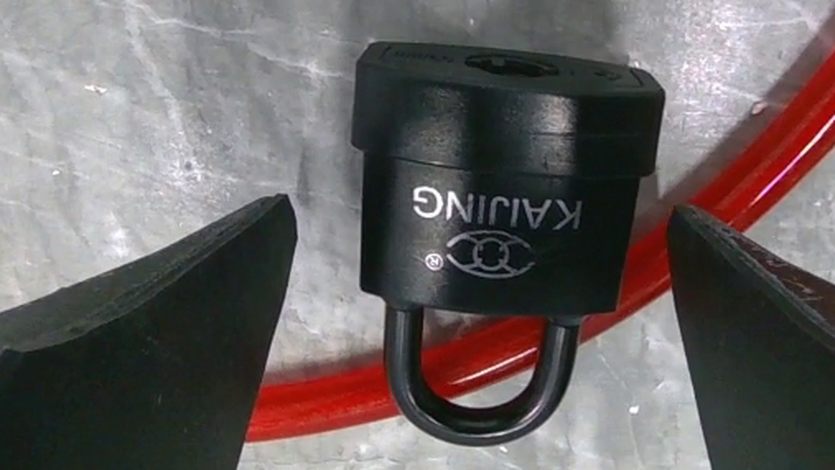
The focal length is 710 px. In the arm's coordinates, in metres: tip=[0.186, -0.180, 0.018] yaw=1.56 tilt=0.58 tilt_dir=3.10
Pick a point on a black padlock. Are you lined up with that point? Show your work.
Black padlock: at (508, 137)
Spot straight below the gripper: (479, 218)
Error right in the picture ≈ 0.006 m
Error up in the picture ≈ 0.024 m
Picture right, in the arm's axes = (cos(yaw), sin(yaw)) = (cos(1.56), sin(1.56)) = (0.011, 1.000)
Picture up, in the arm's axes = (-sin(yaw), cos(yaw)) = (-1.000, 0.011)
Move = error right × picture right + error up × picture up = 0.006 × (0.011, 1.000) + 0.024 × (-1.000, 0.011) = (-0.024, 0.006) m
New position = tip + move = (0.186, -0.180) + (-0.024, 0.006) = (0.162, -0.174) m
Distance to move = √((-0.024)² + 0.006²) = 0.025 m
Lined up (within 0.02 m)? 0.025 ≥ 0.02, so no
